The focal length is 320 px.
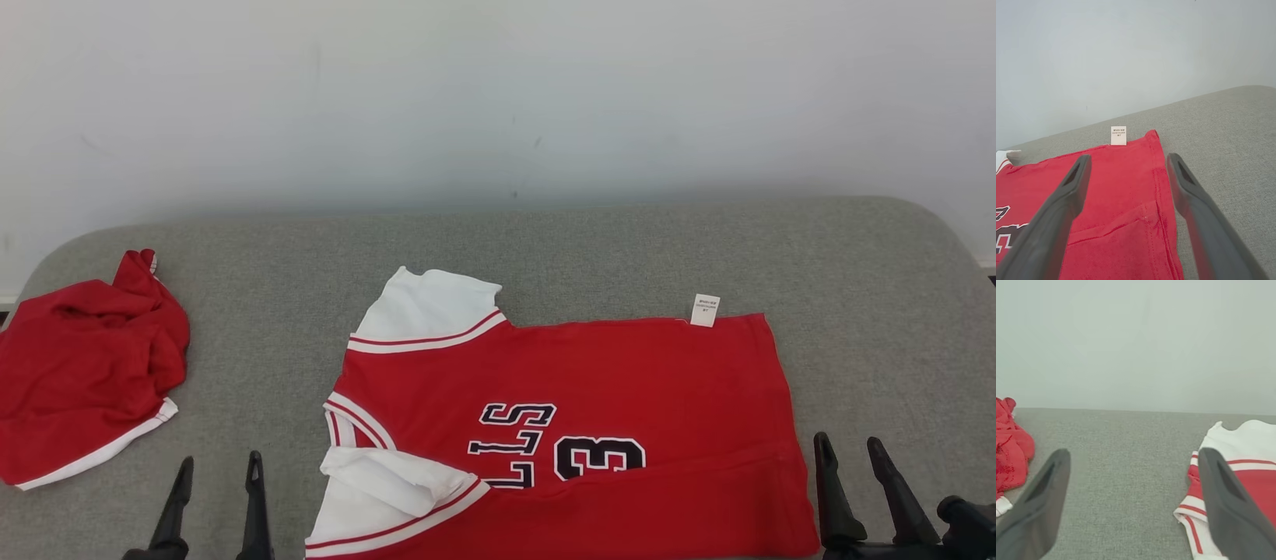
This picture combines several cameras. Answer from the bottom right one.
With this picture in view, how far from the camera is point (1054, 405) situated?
26.29 inches

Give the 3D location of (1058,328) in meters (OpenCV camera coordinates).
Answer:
(-0.146, -0.172, 0.611)

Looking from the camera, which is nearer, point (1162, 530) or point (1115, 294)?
point (1162, 530)

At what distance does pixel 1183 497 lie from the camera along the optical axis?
0.290 m

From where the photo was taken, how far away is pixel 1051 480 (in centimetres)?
9.2

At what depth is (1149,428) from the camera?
42.3 cm

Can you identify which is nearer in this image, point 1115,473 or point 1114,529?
point 1114,529

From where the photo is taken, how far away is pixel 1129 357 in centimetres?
62.8

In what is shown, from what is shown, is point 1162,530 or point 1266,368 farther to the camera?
point 1266,368

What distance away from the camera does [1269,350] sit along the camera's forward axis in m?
0.618

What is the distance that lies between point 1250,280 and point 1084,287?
11.44 inches

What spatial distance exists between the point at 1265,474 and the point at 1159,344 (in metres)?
0.375

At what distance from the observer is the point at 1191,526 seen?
0.253m

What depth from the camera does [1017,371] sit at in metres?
0.643

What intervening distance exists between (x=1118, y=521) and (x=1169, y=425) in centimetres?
19.6

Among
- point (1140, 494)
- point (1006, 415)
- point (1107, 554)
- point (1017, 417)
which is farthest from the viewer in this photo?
point (1017, 417)

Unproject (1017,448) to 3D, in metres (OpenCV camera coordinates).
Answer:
(-0.122, 0.029, 0.323)

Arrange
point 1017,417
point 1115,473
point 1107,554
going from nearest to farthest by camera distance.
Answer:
1. point 1107,554
2. point 1115,473
3. point 1017,417

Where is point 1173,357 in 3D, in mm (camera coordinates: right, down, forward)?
(72, -119, 626)

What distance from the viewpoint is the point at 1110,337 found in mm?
615

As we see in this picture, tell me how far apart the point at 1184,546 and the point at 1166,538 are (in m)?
0.016

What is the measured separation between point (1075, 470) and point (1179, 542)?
0.451 ft

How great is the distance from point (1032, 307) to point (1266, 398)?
0.488m
